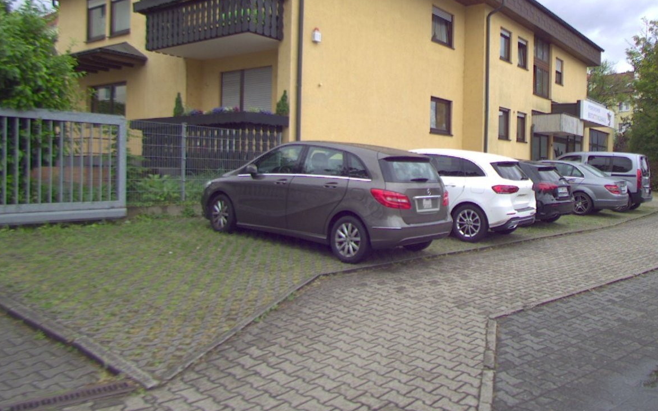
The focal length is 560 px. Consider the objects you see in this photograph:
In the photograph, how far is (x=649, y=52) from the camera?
31.3 m

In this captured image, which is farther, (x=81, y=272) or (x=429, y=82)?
(x=429, y=82)

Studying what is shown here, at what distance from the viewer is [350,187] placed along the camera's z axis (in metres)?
7.48

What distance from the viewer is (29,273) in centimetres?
608

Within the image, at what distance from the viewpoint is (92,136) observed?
9.29m

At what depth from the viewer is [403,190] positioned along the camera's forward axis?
7.24m

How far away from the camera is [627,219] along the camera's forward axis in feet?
45.1

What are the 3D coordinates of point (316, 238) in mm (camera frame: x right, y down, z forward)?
(-153, 437, 7918)

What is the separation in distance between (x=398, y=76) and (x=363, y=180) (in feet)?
29.9

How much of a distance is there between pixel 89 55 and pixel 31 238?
975 centimetres

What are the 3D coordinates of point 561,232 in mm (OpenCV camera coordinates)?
(4793, 544, 11099)

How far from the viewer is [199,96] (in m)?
15.7

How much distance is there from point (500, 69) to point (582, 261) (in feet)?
41.4

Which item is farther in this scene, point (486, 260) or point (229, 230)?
point (229, 230)

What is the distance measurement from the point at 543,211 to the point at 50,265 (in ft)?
29.6

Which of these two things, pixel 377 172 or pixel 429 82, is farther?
pixel 429 82

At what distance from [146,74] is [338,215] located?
10937 millimetres

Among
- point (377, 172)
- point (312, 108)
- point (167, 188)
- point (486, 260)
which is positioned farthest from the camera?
point (312, 108)

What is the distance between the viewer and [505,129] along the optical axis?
790 inches

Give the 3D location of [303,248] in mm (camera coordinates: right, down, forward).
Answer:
(-351, 594, 8295)

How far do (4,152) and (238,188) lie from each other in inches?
127

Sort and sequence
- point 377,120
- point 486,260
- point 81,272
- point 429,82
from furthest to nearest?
point 429,82 → point 377,120 → point 486,260 → point 81,272

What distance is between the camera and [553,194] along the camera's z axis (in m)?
11.6
